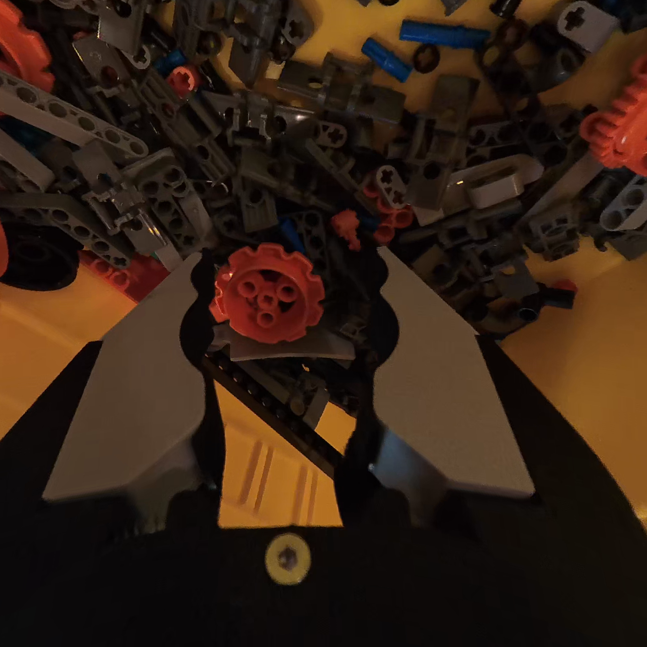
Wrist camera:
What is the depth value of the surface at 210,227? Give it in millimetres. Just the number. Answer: 131
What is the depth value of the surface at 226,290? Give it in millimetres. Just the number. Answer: 133
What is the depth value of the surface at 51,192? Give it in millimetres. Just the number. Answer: 120
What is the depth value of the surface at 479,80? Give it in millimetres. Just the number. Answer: 112
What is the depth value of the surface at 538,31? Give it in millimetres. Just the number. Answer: 100
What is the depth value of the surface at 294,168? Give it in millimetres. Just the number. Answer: 123
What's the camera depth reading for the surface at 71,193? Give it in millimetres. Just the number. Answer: 122
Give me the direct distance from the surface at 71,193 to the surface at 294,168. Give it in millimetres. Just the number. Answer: 76
